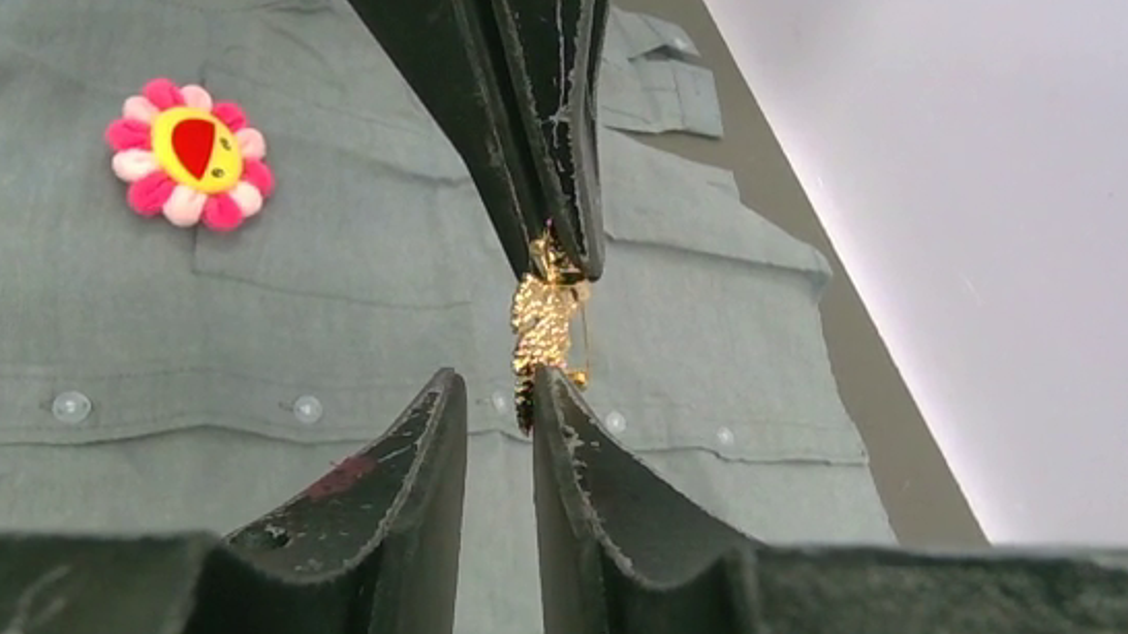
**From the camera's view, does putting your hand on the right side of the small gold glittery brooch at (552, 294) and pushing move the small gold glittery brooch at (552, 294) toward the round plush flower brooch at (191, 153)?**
yes

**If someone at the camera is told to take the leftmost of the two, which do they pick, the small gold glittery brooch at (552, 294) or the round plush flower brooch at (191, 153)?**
the round plush flower brooch

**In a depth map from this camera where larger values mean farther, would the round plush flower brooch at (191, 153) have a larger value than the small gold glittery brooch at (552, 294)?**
yes

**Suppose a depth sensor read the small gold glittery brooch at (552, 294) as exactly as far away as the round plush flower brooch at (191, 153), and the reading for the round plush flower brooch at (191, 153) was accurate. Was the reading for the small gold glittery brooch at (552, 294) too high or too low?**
too high

